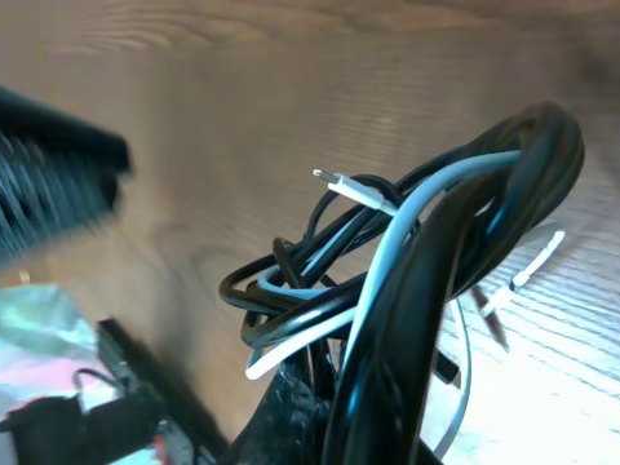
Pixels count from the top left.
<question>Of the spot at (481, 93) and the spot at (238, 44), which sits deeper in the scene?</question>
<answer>the spot at (238, 44)</answer>
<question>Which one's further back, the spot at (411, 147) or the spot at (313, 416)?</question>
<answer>the spot at (411, 147)</answer>
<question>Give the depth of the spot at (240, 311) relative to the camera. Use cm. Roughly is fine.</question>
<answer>39 cm</answer>
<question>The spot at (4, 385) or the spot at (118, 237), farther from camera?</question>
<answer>the spot at (4, 385)</answer>
